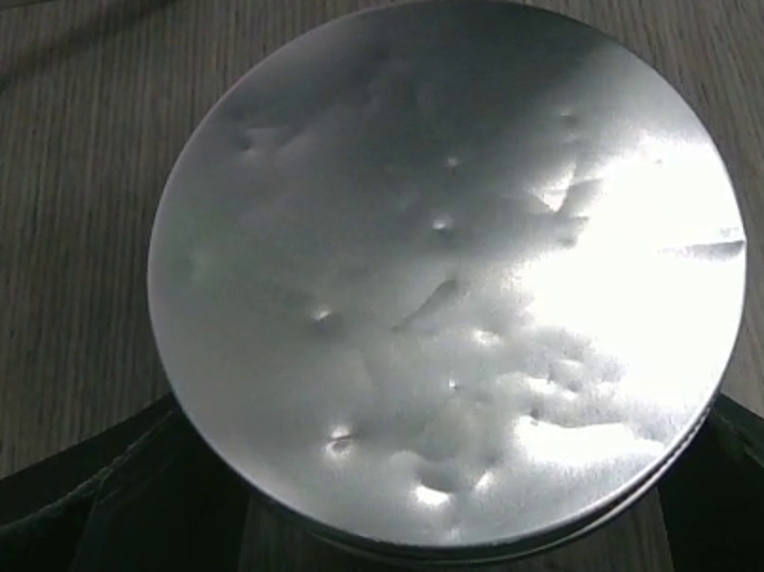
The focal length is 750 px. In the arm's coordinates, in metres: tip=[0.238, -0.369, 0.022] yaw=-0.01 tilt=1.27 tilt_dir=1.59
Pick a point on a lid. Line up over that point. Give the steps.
Lid: at (446, 245)
Going straight down, the gripper lands at: (455, 383)
Gap right in the picture ≈ 0.004 m
Gap up in the picture ≈ 0.003 m
Picture right, in the arm's axes = (cos(yaw), sin(yaw)) = (cos(-0.01), sin(-0.01)) = (1.000, -0.010)
Picture up, in the arm's axes = (-sin(yaw), cos(yaw)) = (0.010, 1.000)
Move = gap right × picture right + gap up × picture up = 0.004 × (1.000, -0.010) + 0.003 × (0.010, 1.000) = (0.004, 0.003) m
Target = tip + move = (0.238, -0.369) + (0.004, 0.003) = (0.242, -0.366) m
Distance to move = √(0.004² + 0.003²) = 0.005 m
Lined up already (within 0.02 m)? 0.005 < 0.02, so yes
